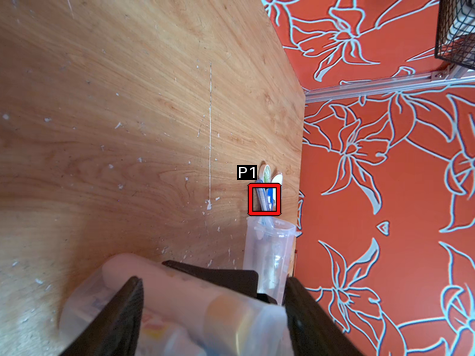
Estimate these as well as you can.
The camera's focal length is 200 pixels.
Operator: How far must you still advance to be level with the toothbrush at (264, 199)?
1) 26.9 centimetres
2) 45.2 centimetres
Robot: 1
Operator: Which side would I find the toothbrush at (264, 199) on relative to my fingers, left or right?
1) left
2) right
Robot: 2
